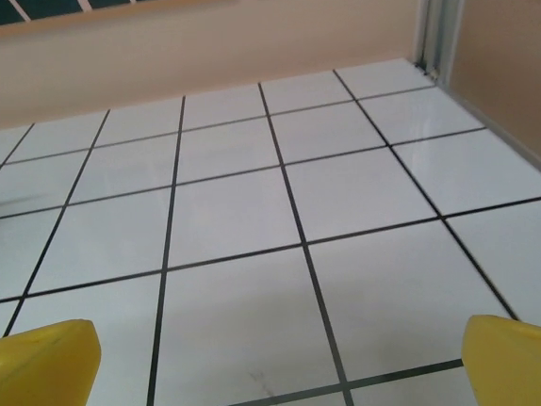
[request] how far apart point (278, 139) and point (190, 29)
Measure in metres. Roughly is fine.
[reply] About 0.21 m.
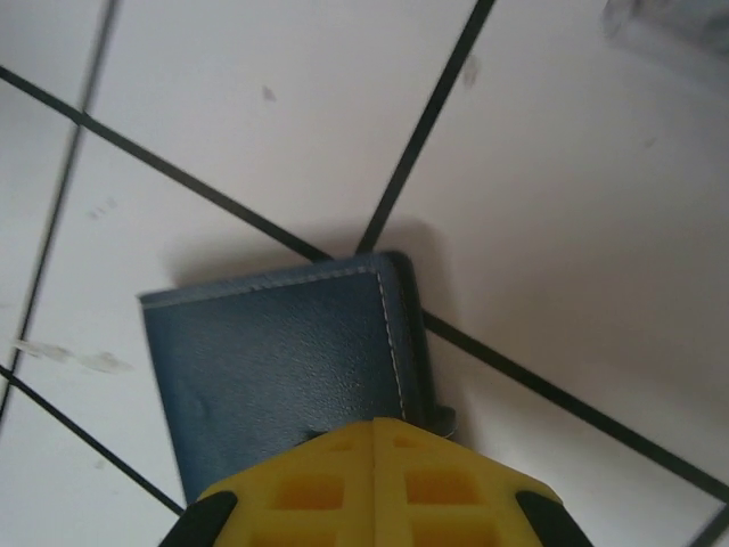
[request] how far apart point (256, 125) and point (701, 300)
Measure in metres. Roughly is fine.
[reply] About 0.11 m.
